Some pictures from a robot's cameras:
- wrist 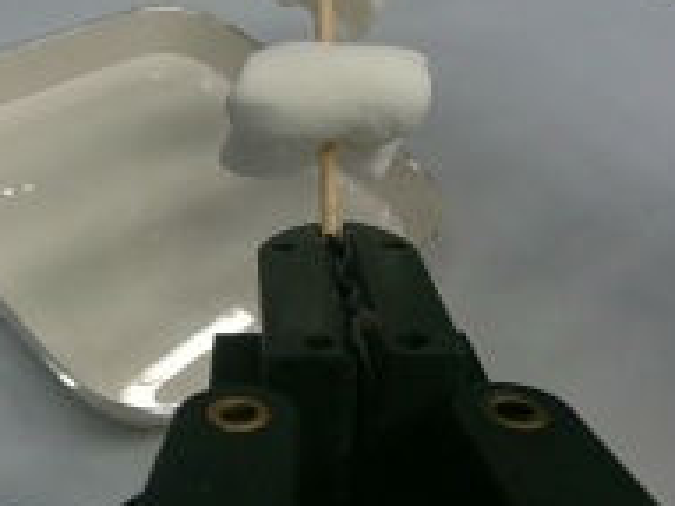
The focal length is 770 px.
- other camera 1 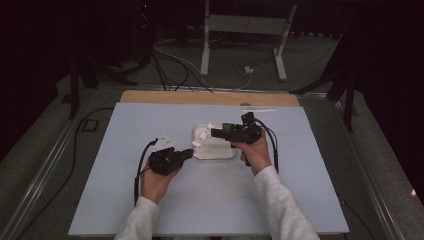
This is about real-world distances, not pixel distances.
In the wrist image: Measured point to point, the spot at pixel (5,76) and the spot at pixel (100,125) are 1.5 in apart.
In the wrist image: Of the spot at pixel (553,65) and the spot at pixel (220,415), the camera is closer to the spot at pixel (220,415).
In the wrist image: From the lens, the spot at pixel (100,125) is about 10.8 in away.
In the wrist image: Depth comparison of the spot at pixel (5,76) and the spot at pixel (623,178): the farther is the spot at pixel (623,178).
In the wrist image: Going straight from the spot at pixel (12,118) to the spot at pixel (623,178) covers 10.0 in.
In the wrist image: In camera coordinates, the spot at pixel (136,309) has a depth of 8.9 in.
